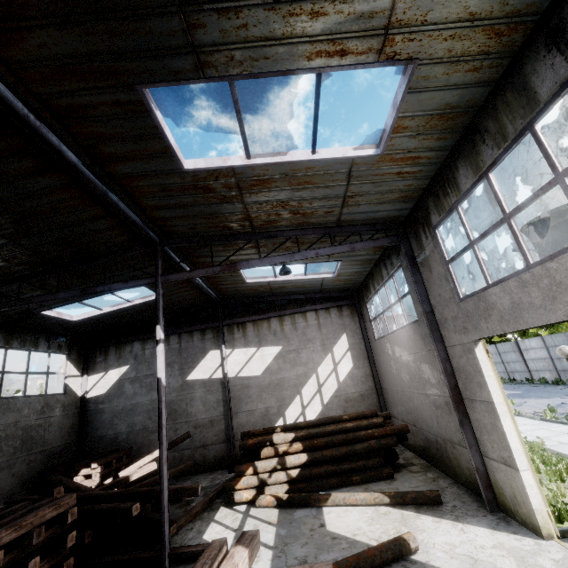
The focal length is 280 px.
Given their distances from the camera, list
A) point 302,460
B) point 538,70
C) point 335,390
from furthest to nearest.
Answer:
point 335,390, point 302,460, point 538,70

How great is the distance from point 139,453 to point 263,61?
1737 centimetres

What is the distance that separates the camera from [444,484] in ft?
28.2

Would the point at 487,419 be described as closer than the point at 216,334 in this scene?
Yes

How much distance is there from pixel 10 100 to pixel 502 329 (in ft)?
31.5

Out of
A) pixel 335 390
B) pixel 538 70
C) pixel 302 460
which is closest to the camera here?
pixel 538 70

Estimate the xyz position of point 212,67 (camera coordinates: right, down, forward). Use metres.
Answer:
(-1.10, -3.32, 4.36)

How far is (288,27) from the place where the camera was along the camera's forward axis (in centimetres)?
392

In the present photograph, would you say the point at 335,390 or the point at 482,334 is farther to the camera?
the point at 335,390

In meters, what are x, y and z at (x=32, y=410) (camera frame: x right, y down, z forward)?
(-11.13, 5.59, 12.56)

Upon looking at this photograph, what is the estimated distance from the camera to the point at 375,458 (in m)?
9.99

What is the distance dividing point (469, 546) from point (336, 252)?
735 centimetres

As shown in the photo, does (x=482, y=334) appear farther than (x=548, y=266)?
Yes

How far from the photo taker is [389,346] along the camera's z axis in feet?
41.1

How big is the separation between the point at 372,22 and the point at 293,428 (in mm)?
11880

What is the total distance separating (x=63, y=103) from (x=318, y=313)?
1378cm

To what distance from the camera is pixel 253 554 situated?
144 inches

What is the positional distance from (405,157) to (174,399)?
15385 millimetres

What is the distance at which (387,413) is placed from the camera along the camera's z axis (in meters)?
11.5

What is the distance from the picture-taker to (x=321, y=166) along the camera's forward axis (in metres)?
6.56

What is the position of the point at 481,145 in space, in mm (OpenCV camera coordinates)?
(3756, -2625, 5402)

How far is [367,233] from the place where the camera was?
389 inches

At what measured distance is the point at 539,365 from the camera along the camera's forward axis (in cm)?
2497
